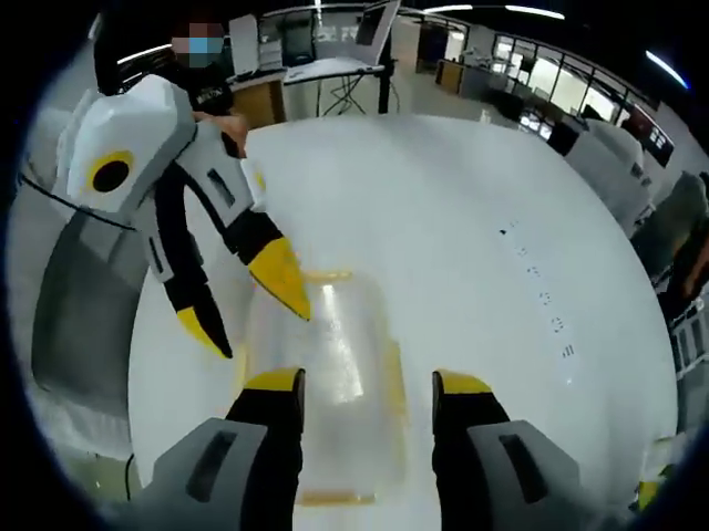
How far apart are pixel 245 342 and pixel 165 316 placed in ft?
0.457

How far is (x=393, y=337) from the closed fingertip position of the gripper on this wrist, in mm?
108

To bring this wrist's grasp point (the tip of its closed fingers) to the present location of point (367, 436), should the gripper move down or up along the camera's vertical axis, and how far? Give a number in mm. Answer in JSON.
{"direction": "down", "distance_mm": 99}

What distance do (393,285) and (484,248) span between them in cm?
15.1

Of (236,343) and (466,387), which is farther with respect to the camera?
(236,343)

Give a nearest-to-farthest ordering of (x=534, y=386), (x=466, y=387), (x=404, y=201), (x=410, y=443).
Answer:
(x=466, y=387) → (x=410, y=443) → (x=534, y=386) → (x=404, y=201)

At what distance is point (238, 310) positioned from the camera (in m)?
0.242

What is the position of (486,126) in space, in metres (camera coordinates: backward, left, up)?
(-0.618, -0.423, 0.492)

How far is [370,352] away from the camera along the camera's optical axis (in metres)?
0.224

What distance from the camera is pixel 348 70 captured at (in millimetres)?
456

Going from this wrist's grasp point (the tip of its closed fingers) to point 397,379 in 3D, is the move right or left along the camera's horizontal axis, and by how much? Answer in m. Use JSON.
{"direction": "right", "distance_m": 0.021}

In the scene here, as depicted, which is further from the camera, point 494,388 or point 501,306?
point 501,306

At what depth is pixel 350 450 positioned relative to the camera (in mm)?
168

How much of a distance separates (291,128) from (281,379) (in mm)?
613

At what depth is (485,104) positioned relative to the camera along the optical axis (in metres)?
3.341

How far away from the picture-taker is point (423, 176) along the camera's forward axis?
0.391 m

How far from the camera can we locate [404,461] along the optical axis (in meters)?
0.161

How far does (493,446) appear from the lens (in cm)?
4.7

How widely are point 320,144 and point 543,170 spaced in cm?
60.6

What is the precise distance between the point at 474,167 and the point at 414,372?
0.429 metres

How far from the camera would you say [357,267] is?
27.9 centimetres

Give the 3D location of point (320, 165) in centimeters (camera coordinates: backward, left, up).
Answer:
(-40.4, 8.1, 19.4)

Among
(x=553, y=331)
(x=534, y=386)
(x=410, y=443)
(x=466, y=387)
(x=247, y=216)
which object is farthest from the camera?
(x=553, y=331)

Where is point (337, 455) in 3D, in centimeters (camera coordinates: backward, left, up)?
(-16.5, 2.4, -17.1)

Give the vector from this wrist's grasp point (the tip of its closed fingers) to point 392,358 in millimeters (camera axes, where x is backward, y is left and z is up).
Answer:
(-93, -17, -34)

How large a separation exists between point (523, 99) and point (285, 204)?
531.0 cm
